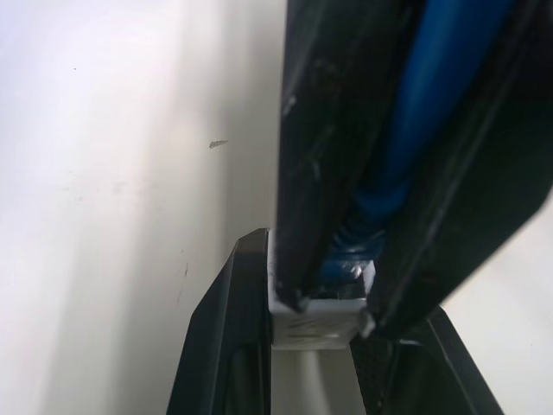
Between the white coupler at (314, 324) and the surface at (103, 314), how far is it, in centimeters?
Approximately 6.4 centimetres

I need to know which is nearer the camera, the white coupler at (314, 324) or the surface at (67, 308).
The white coupler at (314, 324)

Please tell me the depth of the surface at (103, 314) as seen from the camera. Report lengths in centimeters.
Approximately 9.7 centimetres

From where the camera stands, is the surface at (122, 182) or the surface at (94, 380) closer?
The surface at (94, 380)

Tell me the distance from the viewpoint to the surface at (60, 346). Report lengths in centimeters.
Approximately 9.2 centimetres

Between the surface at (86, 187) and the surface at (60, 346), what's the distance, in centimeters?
Approximately 5.1 centimetres

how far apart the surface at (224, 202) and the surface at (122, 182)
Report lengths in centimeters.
Approximately 3.6 centimetres

